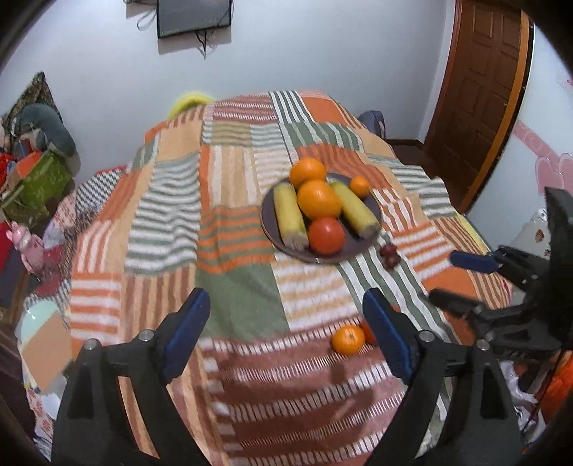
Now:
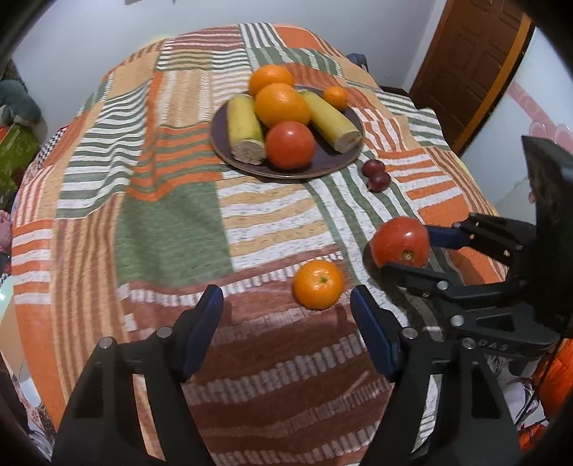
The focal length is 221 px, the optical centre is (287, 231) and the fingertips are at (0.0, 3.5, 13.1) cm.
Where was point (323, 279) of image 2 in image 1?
[351, 335]
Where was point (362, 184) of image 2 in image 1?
[379, 264]
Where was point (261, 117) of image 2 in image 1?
[304, 210]
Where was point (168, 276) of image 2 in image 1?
[240, 332]
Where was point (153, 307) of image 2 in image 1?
[231, 355]
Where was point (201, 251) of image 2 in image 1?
[264, 315]
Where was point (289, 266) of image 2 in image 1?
[327, 327]
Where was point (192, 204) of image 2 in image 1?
[255, 281]
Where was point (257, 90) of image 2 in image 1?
[298, 185]
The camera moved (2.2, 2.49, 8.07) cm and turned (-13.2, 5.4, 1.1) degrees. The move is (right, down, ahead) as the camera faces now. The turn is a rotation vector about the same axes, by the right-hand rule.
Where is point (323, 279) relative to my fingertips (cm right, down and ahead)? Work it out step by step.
Match in image 1: (351, 335)
Lens distortion: too large to triangulate
Estimated depth ≈ 14.1 cm
Right of the camera = (x − centre x) × depth / focal length = (323 − 287) × 14.1 / 221 = 2.3 cm
Down from the camera = (y − centre y) × depth / focal length = (279 − 231) × 14.1 / 221 = 3.1 cm
Offset = (right, down, depth) − fingertips = (2.3, 3.1, 14.1) − (0.0, 3.5, 13.1) = (2.3, -0.4, 1.0) cm
Is that point where the fingertips would close? maybe
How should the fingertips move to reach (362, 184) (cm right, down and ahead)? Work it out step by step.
Match in image 1: (379, 264)
Lens distortion: too large to triangulate
Estimated depth ≈ 21.9 cm
Right of the camera ≈ 7.9 cm
Down from the camera ≈ -4.9 cm
Offset = (right, down, depth) − fingertips = (7.9, -4.9, 21.9) − (0.0, 3.5, 13.1) = (7.9, -8.4, 8.8) cm
Is that point where the fingertips would close? no
